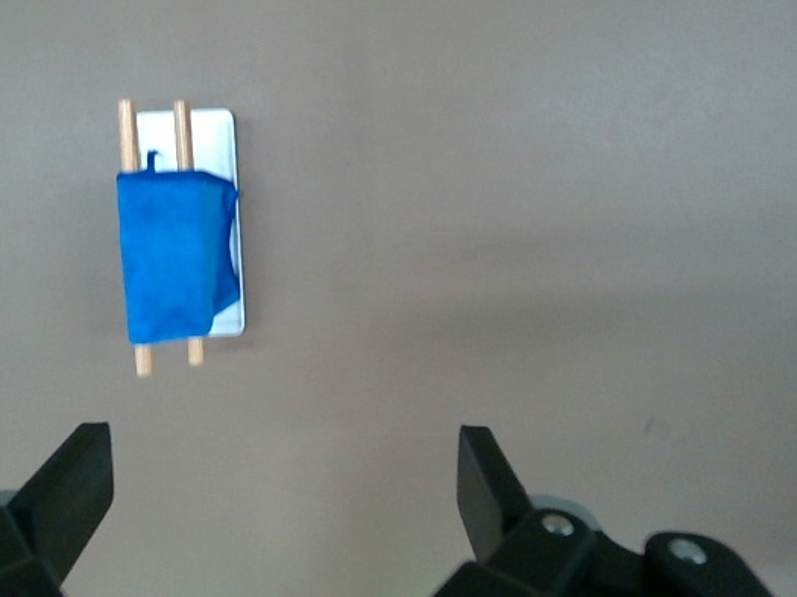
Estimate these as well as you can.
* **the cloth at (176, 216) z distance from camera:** 50.9 centimeters
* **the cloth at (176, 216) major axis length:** 14.5 centimeters
